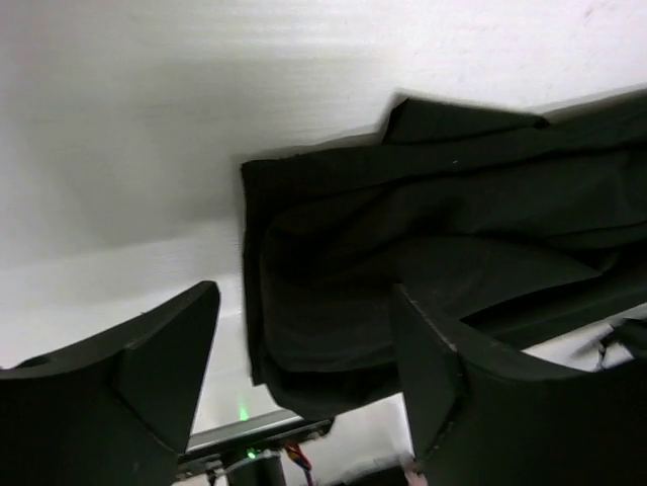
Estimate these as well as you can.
Could you check which is nearer to the camera, point <445, 168> or point <565, 389>? Answer: point <565, 389>
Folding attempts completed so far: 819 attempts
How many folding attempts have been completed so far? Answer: 819 folding attempts have been completed so far.
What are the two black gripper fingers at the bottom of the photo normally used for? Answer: Grasping and holding objects
More than 0.3 m between the camera and point <158, 122>? (Y/N) Answer: N
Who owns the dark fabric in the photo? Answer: The photo can't show who owns it, so I can't tell.
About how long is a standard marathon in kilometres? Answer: A standard marathon is about 42 kilometres long.
Please report the distance between the lens and the spot seen at <425, 263>. Answer: 0.183 m
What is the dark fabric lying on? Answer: The dark fabric is lying on a white surface.
